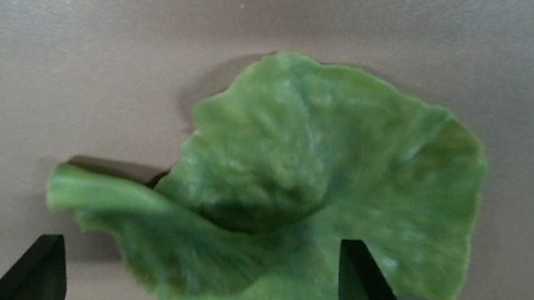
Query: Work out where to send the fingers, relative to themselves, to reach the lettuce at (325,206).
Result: right: 4.3 centimeters, up: 1.9 centimeters and forward: 0.3 centimeters
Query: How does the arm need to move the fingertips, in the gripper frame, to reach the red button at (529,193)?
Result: not in frame
